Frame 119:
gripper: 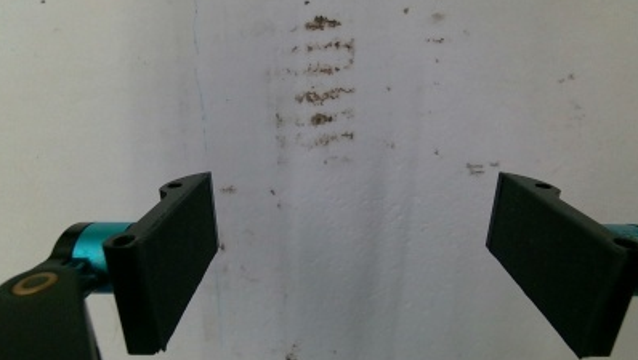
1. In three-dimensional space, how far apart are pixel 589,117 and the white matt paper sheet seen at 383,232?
113 mm
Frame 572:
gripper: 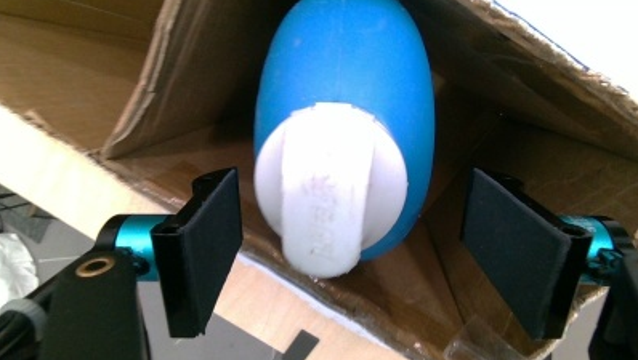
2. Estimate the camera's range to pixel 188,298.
74 mm
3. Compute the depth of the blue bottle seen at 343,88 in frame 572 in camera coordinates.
95 mm
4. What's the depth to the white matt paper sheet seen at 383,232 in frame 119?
179 mm
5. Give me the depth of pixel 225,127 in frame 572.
200 mm
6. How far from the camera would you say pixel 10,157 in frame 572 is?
343 mm
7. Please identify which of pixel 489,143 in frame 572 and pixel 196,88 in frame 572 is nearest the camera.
pixel 196,88 in frame 572
